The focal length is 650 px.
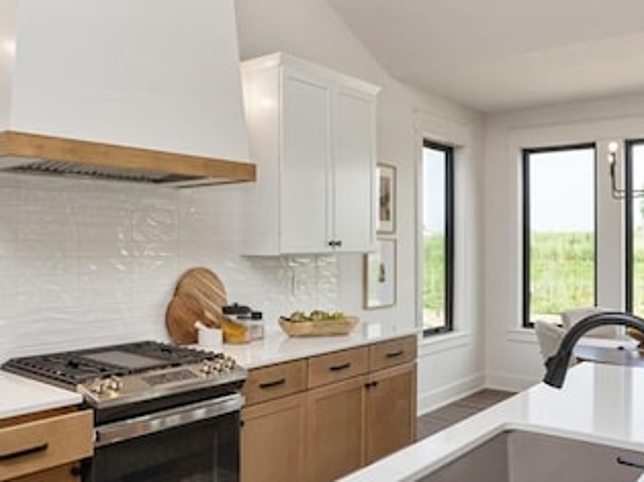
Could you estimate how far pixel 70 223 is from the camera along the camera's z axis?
9.24ft

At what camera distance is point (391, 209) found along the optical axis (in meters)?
5.14

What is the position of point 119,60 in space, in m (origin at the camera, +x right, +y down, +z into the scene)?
(-0.78, -0.69, 2.47)

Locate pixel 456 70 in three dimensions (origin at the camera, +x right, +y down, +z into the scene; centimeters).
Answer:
(97, -125, 497)

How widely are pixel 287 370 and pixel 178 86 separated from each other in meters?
1.37

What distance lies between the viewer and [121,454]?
224cm

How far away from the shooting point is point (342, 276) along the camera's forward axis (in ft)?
15.1

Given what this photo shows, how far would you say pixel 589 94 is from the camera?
227 inches

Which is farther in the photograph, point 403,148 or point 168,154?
point 403,148

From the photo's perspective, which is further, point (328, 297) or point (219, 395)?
point (328, 297)

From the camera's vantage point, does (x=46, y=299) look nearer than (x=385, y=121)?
Yes

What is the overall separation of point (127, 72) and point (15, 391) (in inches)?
49.6

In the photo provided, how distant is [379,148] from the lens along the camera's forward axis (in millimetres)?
5012

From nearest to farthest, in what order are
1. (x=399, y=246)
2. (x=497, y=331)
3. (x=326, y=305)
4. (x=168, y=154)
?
(x=168, y=154) → (x=326, y=305) → (x=399, y=246) → (x=497, y=331)

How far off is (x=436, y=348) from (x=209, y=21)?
12.2 ft

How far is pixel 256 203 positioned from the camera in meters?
3.62

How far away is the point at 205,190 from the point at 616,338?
10.6 feet

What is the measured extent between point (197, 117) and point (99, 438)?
137 centimetres

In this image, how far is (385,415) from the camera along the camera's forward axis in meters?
3.76

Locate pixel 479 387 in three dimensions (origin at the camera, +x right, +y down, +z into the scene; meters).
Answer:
(1.50, 1.42, 6.42)

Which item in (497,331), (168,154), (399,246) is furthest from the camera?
(497,331)

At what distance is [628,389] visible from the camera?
238 centimetres

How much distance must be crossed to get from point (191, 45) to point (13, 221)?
1052 millimetres
